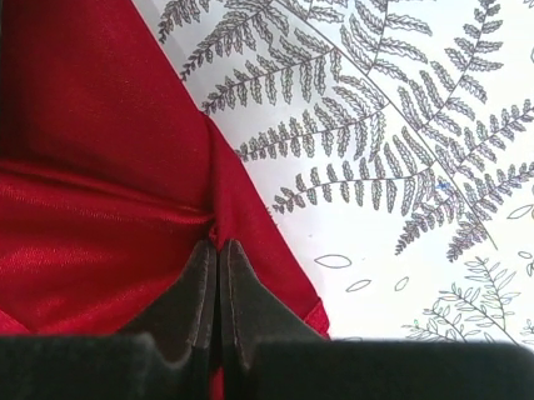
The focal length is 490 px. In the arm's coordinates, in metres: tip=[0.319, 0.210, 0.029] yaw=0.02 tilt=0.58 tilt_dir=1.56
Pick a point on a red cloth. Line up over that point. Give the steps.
Red cloth: pixel (114, 174)
Where the gripper would land: (219, 235)
Gap right in the picture ≈ -0.033 m
Gap up in the picture ≈ 0.022 m
Picture right, in the arm's axes = (cos(yaw), sin(yaw)) = (cos(0.02), sin(0.02)) = (1.000, 0.020)
Picture up, in the arm's axes = (-sin(yaw), cos(yaw)) = (-0.020, 1.000)
Move = gap right × picture right + gap up × picture up = -0.033 × (1.000, 0.020) + 0.022 × (-0.020, 1.000) = (-0.033, 0.021) m
Target = tip + move = (0.319, 0.210) + (-0.033, 0.021) = (0.286, 0.231) m
Distance to move = √((-0.033)² + 0.021²) = 0.039 m
Lined up before moving (within 0.02 m)? 0.039 ≥ 0.02, so no
